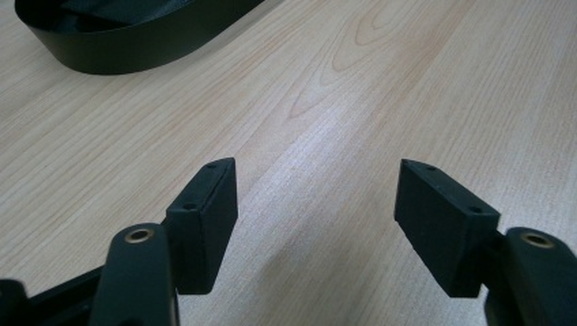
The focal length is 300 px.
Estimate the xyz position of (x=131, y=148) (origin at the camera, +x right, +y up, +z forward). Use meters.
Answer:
(-0.088, 0.008, 0.164)

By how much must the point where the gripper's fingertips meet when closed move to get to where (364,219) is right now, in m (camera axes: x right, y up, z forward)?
(0.024, -0.017, 0.017)

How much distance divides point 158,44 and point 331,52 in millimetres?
112

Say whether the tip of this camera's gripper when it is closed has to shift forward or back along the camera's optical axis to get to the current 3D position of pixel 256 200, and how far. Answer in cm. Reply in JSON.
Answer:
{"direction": "forward", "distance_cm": 2.7}

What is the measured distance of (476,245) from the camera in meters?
0.07

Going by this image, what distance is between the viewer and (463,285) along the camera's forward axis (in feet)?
0.23

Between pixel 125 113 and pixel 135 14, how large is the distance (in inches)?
3.15

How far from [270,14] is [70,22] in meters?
0.16

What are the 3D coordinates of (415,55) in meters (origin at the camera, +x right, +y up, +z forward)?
(0.080, 0.068, 0.185)

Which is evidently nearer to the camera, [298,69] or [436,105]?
[436,105]

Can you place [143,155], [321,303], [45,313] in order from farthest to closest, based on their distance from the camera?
[143,155] → [321,303] → [45,313]

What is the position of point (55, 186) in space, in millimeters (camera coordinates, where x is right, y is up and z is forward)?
(-123, -12, 154)

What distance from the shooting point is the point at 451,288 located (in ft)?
0.24

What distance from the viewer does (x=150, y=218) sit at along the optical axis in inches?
5.50

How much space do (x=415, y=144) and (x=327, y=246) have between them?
0.07m

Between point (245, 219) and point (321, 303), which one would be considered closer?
point (321, 303)

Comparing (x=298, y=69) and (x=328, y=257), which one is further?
(x=298, y=69)

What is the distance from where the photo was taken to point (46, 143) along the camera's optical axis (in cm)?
17.2

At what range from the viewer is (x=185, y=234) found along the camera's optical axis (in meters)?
0.07

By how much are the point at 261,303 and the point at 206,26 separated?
0.588 ft

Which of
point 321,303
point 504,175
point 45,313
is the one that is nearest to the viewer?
point 45,313

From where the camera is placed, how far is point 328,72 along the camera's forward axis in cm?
18.3

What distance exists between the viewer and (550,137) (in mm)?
144

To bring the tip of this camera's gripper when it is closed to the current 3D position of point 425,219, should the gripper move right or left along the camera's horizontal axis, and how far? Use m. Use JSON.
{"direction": "right", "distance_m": 0.028}

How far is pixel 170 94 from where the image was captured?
18.5 centimetres

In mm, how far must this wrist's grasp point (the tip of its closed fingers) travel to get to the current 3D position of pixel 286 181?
33

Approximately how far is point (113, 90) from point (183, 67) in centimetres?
4.7
